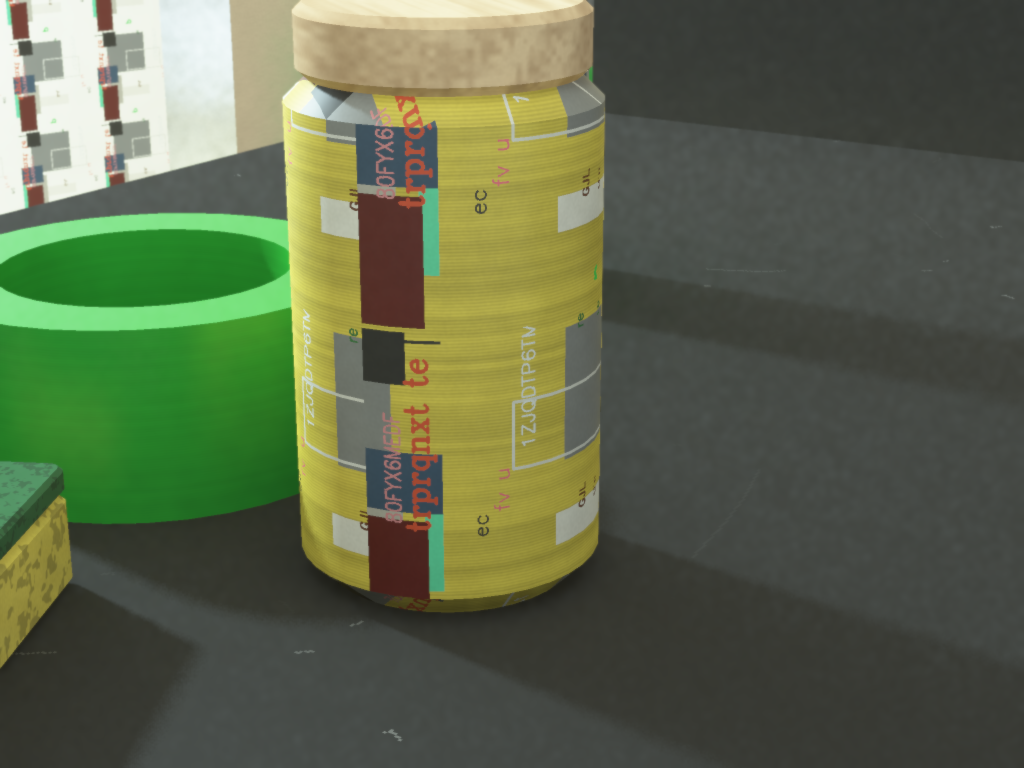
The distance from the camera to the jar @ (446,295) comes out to 350 mm.
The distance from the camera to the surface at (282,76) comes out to 2343 mm.
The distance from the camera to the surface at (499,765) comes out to 321 mm.
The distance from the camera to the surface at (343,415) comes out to 365 mm.
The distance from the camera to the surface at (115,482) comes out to 420 mm.
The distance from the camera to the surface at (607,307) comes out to 591 mm.
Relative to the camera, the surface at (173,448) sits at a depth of 419 mm.
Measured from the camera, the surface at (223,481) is 426 mm away.
